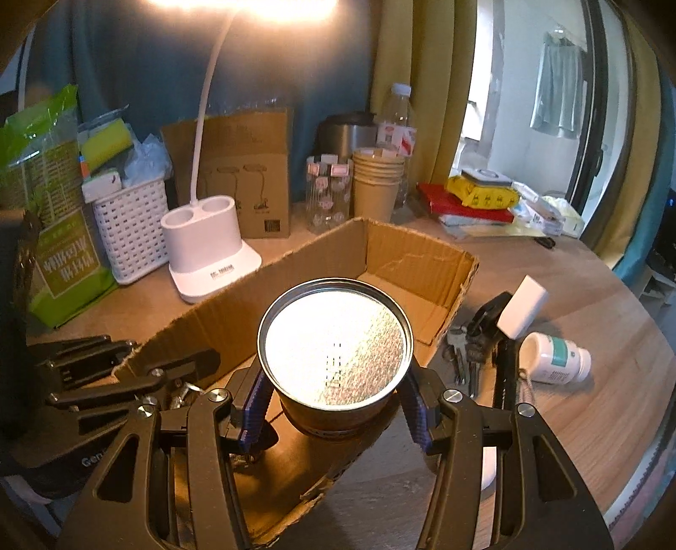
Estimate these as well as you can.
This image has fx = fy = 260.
The cardboard box at (x=414, y=258) farther than the white block at (x=524, y=307) by (m)? Format: JSON
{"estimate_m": 0.06}
Which has the larger distance to the camera, the metal can at (x=334, y=360) or the woven plastic basket at (x=131, y=233)? Format: JSON
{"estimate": "woven plastic basket"}
Using depth, how far is the metal can at (x=334, y=360) from the woven plastic basket at (x=131, y=233) (m)? Format: JSON
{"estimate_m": 0.29}
I want to know how far the surface at (x=418, y=177) is from the camera. In m, please. Format: JSON
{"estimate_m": 0.46}
Which object, the surface at (x=251, y=476) or the surface at (x=311, y=69), has more distance to the camera? Format: JSON
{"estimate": "surface at (x=311, y=69)"}
Tell me the distance from the camera to the surface at (x=164, y=371). In m, please. Format: JSON
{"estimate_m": 0.11}
How far away does the surface at (x=382, y=358) sit from the point where this was shot (m)? Format: JSON
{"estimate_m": 0.09}
What is the depth value of the surface at (x=369, y=400) (m)? Format: JSON
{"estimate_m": 0.08}
